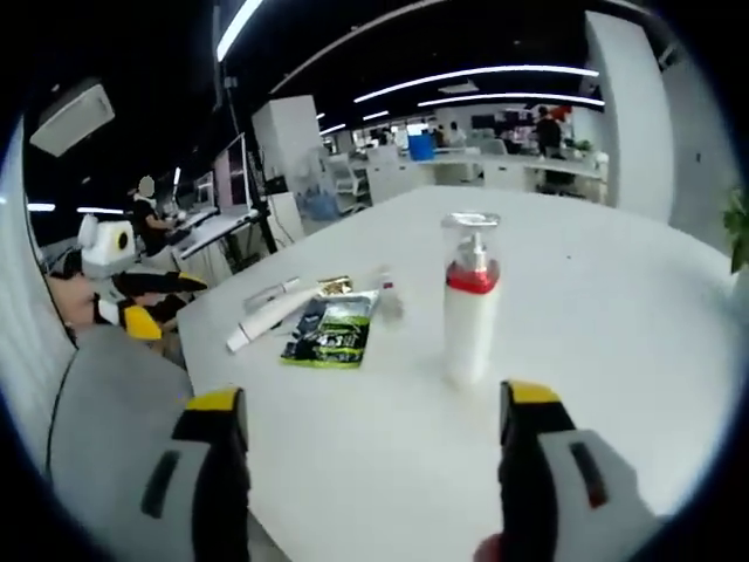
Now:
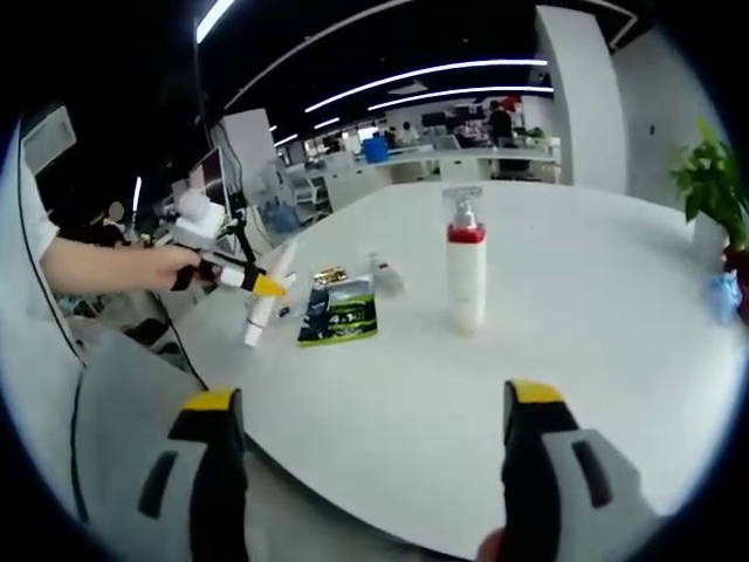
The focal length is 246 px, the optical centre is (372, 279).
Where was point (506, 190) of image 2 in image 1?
[543, 206]
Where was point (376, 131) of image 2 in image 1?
[425, 128]
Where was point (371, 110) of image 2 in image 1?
[421, 106]
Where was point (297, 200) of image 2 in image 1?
[338, 190]
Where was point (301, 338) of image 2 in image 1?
[285, 355]
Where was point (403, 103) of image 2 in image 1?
[453, 102]
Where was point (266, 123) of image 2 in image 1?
[313, 110]
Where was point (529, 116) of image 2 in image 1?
[579, 128]
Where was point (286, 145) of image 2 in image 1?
[333, 134]
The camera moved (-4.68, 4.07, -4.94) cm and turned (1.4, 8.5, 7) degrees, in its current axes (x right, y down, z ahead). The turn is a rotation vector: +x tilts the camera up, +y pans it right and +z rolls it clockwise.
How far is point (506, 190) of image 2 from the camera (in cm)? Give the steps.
In image 1: (543, 206)
Lens distortion: too large to triangulate
Depth by eye: about 78.4 cm
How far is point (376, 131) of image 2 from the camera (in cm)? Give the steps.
In image 1: (425, 128)
Lens distortion: too large to triangulate
Depth by eye: about 491.3 cm
